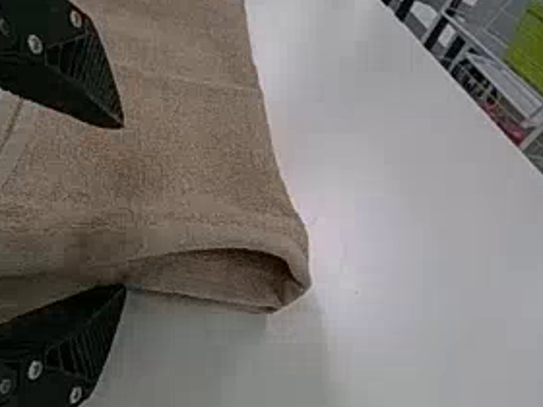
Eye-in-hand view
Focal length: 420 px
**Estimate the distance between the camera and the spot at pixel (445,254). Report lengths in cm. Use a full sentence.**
The spot at pixel (445,254) lies at roughly 32.0 cm from the camera.

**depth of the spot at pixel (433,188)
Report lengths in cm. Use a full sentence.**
The range from the camera to the spot at pixel (433,188) is 38.0 cm.

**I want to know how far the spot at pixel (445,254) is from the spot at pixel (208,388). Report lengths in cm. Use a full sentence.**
A string stretched from the spot at pixel (445,254) to the spot at pixel (208,388) would measure 21.2 cm.

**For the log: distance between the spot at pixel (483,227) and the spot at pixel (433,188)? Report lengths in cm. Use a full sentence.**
The vector from the spot at pixel (483,227) to the spot at pixel (433,188) has a length of 5.4 cm.

